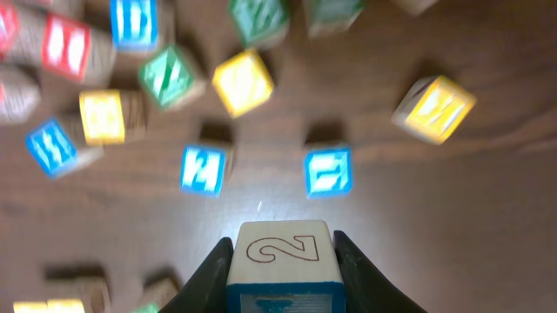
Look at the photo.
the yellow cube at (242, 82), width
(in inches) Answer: 1.4
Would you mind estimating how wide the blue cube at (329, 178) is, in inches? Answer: 1.2
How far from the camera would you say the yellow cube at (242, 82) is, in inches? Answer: 7.3
